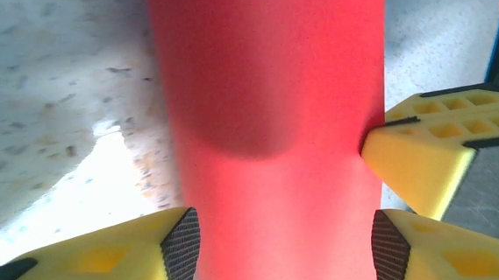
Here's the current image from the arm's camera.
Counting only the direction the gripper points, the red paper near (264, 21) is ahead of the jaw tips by 2.9 centimetres.
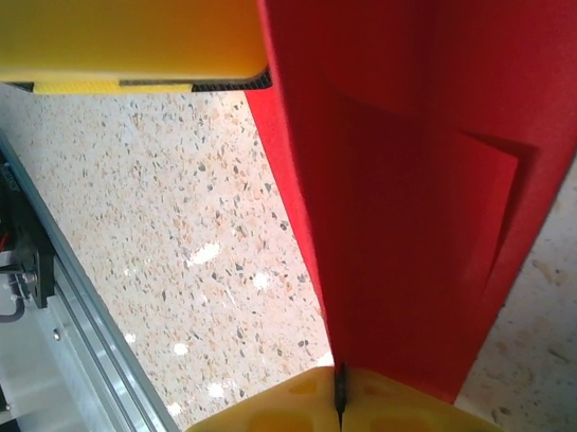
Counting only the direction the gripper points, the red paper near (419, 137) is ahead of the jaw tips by 1.6 centimetres.
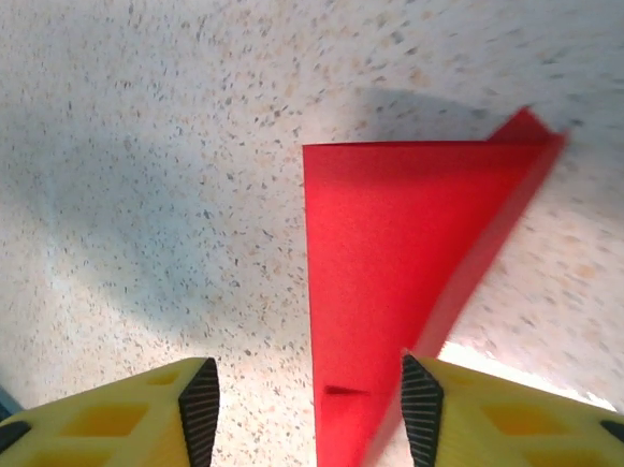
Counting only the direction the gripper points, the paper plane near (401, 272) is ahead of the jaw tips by 6.6 centimetres.
